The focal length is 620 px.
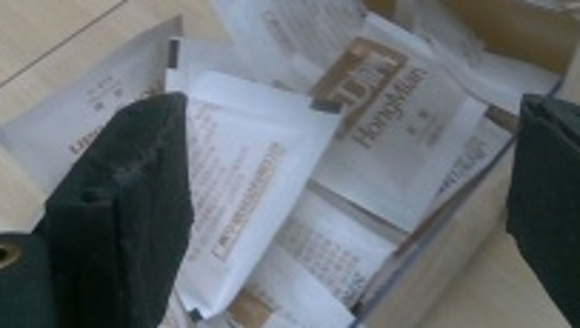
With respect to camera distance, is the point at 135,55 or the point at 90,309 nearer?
the point at 90,309

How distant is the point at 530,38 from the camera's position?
0.183 meters

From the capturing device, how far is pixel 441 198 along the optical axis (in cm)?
17.4

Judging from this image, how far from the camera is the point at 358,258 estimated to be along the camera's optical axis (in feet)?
0.546

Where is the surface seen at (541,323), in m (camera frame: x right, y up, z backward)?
(0.081, -0.051, -0.205)

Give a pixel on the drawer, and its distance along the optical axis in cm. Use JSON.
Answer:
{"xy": [258, 169], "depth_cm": 16.8}

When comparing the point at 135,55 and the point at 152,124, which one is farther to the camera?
the point at 135,55

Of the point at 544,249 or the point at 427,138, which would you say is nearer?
the point at 544,249

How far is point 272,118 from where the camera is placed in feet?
0.568

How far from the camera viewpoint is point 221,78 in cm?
18.4

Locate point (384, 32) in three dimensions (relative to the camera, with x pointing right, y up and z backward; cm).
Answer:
(3.1, 4.4, -20.3)

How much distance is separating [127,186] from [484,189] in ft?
0.387

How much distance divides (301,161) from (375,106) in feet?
0.109

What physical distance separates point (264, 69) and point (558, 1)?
9.4 cm

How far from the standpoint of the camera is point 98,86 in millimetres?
196

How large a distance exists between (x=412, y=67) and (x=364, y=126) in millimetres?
31

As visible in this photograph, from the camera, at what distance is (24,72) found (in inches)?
10.49

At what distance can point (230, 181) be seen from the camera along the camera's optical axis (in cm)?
16.9
